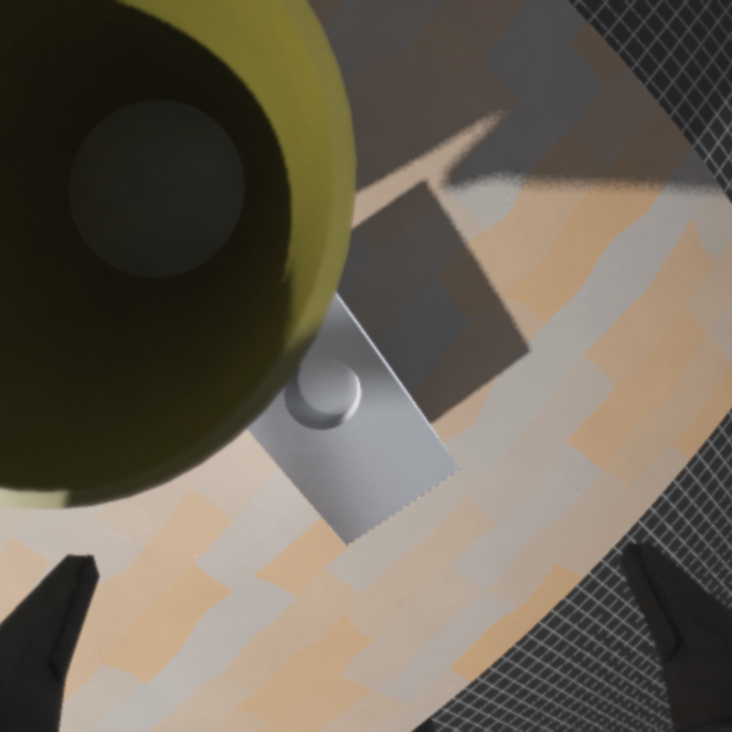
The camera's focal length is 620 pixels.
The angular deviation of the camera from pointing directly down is 19°.
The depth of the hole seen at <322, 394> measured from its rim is 0.5 centimetres.
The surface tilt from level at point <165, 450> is 89°.
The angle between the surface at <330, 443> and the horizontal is 0°.
